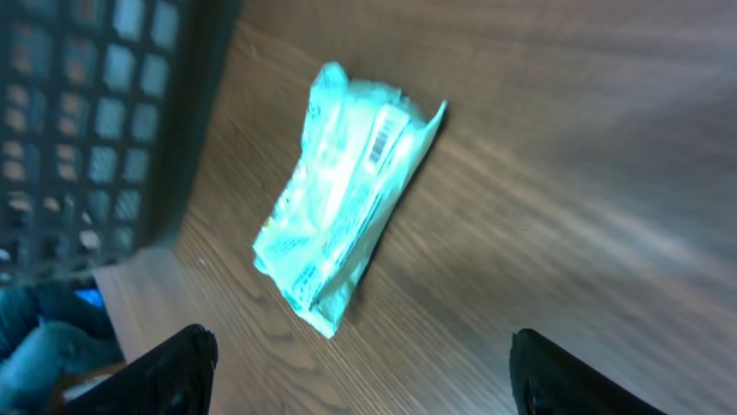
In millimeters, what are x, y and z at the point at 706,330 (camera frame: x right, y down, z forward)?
(104, 38, 118)

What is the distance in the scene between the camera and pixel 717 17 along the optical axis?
117mm

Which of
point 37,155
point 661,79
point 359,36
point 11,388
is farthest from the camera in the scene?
point 11,388

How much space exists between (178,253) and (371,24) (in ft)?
0.935

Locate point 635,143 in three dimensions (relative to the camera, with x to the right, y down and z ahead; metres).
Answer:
(0.091, -0.022, 0.130)

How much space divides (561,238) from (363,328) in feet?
0.376

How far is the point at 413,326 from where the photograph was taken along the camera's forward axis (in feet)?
0.626

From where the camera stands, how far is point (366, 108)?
185 millimetres

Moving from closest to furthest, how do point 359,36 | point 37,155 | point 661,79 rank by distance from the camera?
point 661,79 < point 359,36 < point 37,155

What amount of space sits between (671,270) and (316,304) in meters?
0.143

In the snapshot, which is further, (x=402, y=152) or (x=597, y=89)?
(x=402, y=152)

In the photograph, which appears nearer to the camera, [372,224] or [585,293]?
[585,293]

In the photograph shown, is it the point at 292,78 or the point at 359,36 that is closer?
the point at 359,36

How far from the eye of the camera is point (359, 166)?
185 mm

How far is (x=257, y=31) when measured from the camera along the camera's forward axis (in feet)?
0.935

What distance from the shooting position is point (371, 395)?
209 mm

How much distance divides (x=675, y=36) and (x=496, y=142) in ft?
0.218

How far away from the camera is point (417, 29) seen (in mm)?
191

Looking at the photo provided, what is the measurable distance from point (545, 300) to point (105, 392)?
141 mm

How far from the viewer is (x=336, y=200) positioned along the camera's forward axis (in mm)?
192

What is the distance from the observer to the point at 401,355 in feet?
0.642

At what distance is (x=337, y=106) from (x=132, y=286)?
0.403 meters

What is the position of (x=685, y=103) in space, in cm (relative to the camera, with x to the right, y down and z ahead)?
(10.1, -3.3, 12.2)
